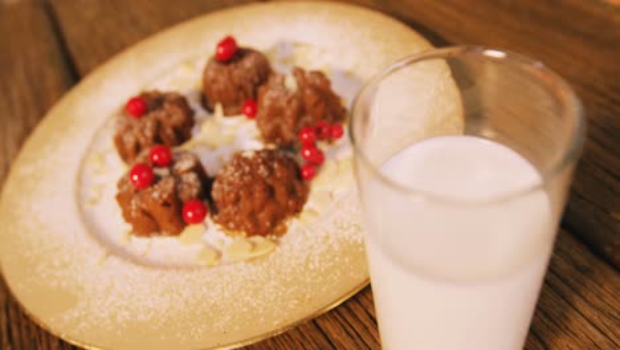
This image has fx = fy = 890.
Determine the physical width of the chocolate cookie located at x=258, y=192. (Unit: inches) roughly 1.7 inches
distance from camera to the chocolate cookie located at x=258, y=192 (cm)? I'd estimate 45.3 centimeters.
